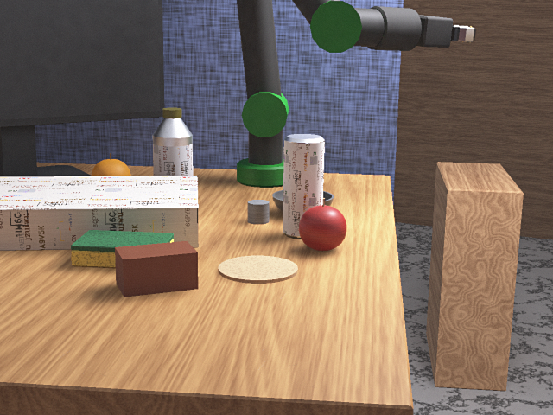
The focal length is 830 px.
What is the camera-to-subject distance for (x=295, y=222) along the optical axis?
109.6cm

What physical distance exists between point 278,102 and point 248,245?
1.233 feet

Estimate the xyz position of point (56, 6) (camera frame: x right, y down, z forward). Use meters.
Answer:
(-0.358, -0.327, 1.368)

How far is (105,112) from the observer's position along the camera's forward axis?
145.1 centimetres

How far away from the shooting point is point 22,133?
1.39 meters

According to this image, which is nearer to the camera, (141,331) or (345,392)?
(345,392)

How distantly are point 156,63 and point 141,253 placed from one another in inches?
26.27

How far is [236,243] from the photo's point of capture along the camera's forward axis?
108.1 cm

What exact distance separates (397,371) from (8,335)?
36.0cm

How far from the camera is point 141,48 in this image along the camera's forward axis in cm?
146.1

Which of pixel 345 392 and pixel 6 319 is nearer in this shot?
pixel 345 392

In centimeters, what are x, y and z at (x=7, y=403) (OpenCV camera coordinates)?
(-22.0, 16.0, 68.7)

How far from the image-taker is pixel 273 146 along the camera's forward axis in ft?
4.63

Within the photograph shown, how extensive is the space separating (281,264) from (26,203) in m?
0.33

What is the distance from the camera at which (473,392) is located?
2.27m

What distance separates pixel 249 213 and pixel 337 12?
0.32m

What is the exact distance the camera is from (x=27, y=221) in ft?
3.38

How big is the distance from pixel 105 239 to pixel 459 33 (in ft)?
2.18

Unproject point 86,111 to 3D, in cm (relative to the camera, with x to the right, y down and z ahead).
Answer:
(-32.4, -16.4, 143.2)

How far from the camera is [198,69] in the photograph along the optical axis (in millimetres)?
1557
